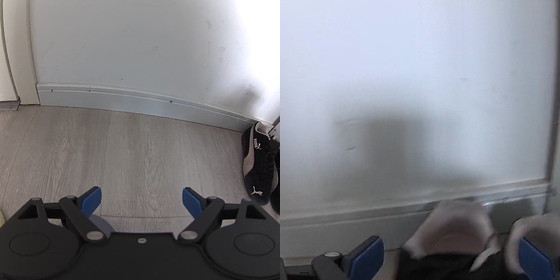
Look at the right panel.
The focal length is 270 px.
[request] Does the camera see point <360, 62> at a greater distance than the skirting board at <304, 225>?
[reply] No
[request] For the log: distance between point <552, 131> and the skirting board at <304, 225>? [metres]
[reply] 0.287 metres
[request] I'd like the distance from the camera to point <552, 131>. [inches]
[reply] 10.3 inches
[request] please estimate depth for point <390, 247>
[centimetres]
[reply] 29.5 centimetres
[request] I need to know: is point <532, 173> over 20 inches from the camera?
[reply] No
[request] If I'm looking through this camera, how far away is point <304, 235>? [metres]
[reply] 0.284 metres
